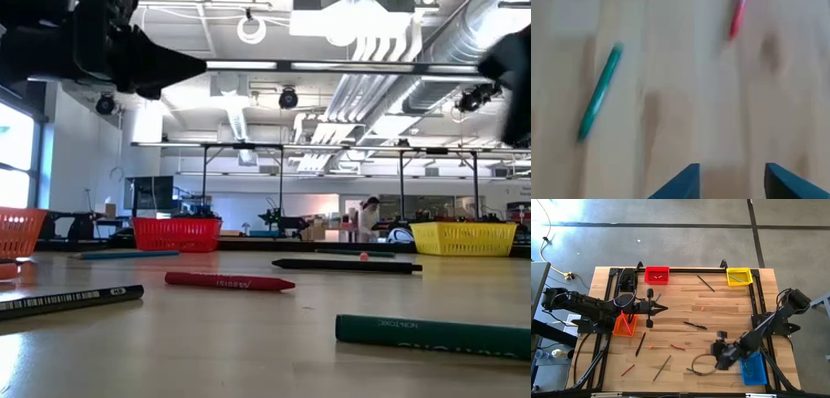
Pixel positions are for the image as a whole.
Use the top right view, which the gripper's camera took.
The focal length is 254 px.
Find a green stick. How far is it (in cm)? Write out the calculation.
Location: (599, 92)
Opposite edges: (579, 141), (620, 43)
Size in pixels = √((620 − 579)² + (141 − 43)²) = 106 px
True size ≈ 9.0 cm
Depth = focal length × true size ÷ size in pixels = 254 × 9.0 ÷ 106 = 21.6 cm
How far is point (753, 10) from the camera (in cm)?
23.2
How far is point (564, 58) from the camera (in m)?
0.21
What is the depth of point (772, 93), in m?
0.21
